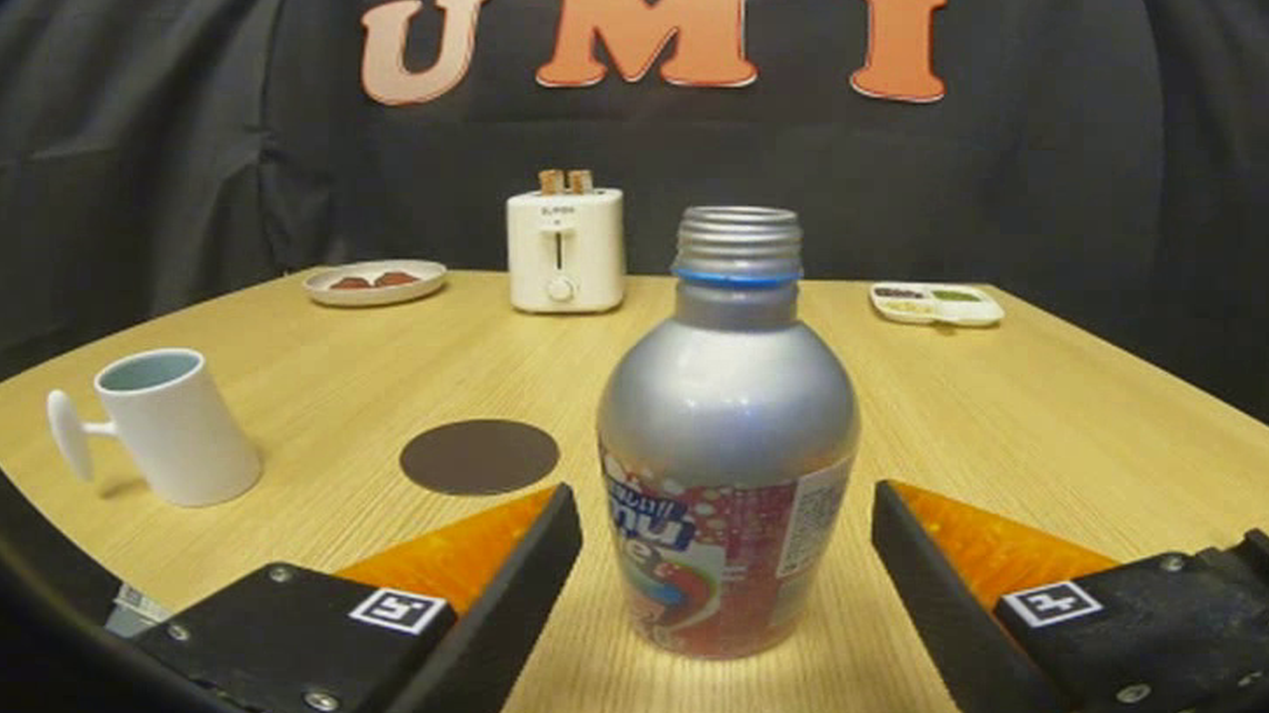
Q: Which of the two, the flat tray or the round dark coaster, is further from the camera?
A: the flat tray
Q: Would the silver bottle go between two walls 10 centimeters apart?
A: yes
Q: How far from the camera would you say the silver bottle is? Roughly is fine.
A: around 13 centimeters
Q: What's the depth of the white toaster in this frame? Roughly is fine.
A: around 63 centimeters
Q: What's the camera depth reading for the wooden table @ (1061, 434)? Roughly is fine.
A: around 36 centimeters
